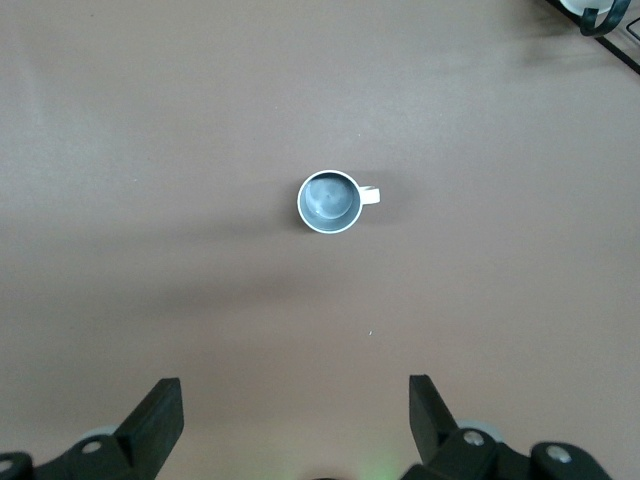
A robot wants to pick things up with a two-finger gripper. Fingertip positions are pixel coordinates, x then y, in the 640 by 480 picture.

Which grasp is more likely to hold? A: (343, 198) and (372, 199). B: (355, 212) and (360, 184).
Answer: A

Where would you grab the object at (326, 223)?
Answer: [[346, 201], [367, 201]]

